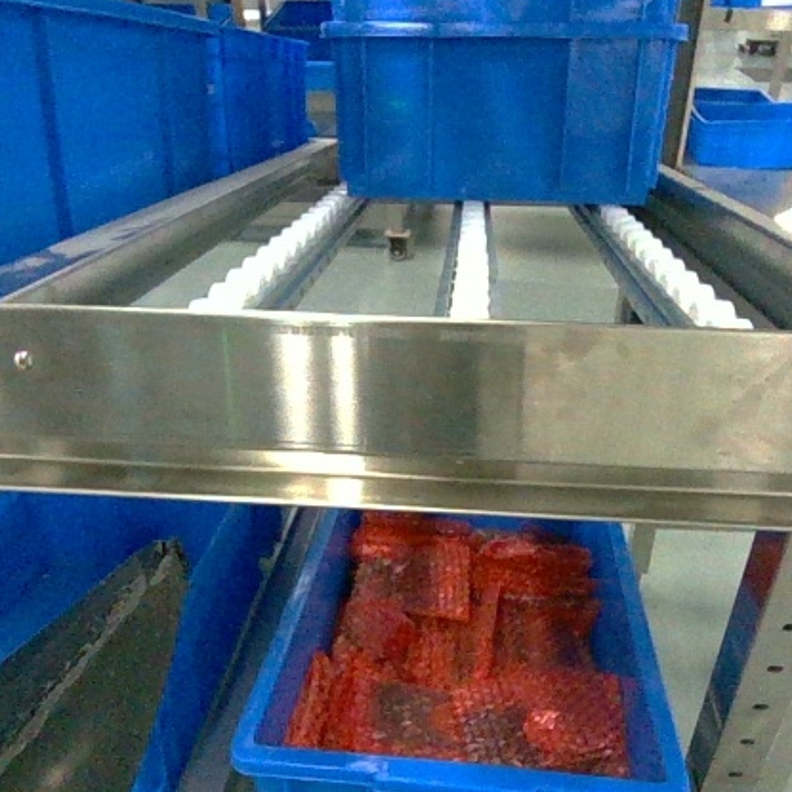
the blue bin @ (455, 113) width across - 0.165 meters
